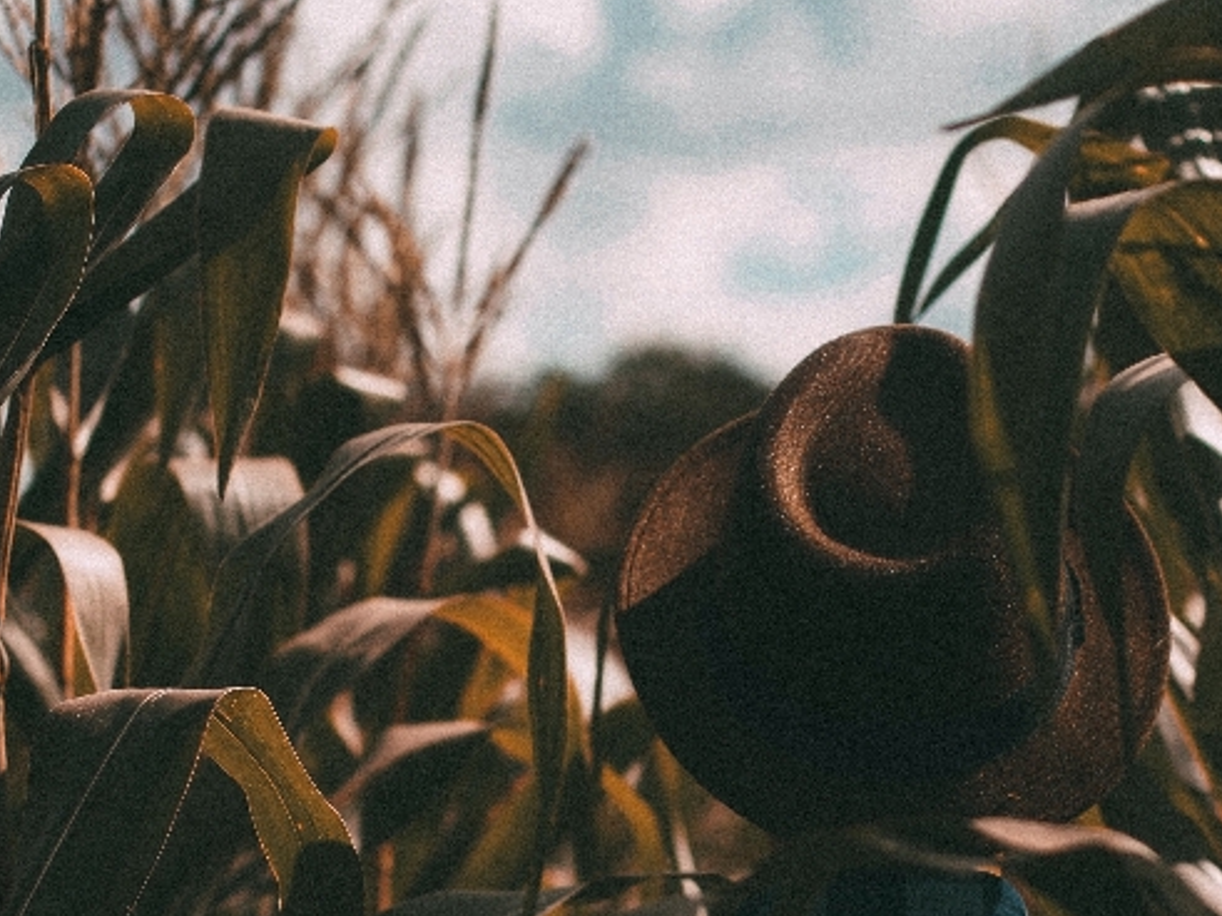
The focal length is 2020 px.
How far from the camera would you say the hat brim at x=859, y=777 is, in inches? Estimated at 46.0 inches.
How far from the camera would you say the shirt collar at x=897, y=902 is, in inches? Estimated at 49.9 inches.
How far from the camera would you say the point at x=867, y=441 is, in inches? Estimated at 46.9 inches.
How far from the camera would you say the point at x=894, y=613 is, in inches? Estimated at 43.6 inches.
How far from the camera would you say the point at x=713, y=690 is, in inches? Estimated at 48.0 inches.
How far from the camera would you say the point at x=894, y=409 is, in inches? Estimated at 47.3 inches.
